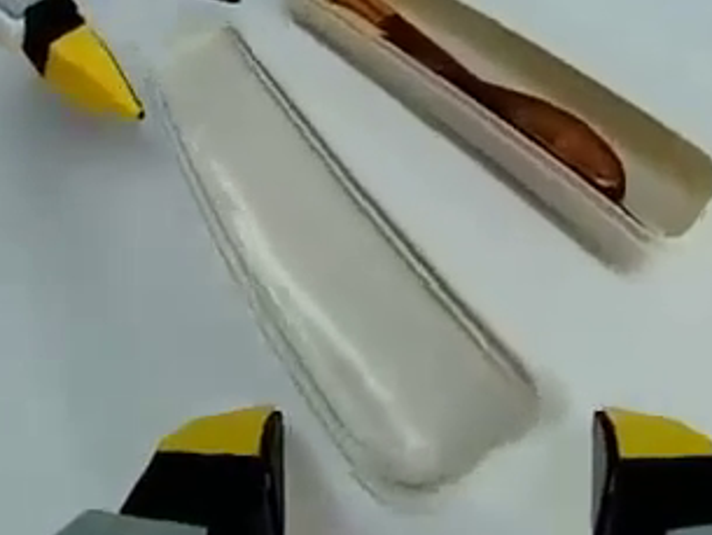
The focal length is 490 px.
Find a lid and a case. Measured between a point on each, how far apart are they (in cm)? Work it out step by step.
Lid: pixel (332, 269), depth ≈ 16.0 cm
Case: pixel (577, 80), depth ≈ 19.1 cm
Difference in the image plane ≈ 11.7 cm
Depth difference = 19.1 − 16.0 = 3.1 cm
Total distance = √(difference in the image plane² + depth difference²) = √(11.7² + 3.1²) = 12.1 cm
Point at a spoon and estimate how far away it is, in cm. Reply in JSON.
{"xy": [554, 136], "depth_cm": 17.8}
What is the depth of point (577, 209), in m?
0.161
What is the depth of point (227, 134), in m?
0.200
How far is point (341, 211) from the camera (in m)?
0.175
